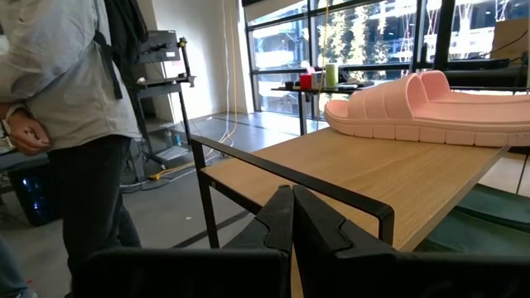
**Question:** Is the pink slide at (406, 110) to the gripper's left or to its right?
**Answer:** Looks like right.

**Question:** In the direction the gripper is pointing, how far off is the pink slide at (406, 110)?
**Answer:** 17.7 centimetres forward.

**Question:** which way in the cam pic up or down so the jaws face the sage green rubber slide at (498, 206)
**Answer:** Camera frame says down.

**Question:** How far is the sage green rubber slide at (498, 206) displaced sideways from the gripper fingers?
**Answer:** Maybe 30.9 centimetres right.

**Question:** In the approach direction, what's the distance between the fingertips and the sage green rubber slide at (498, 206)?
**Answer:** Around 22.5 centimetres forward.

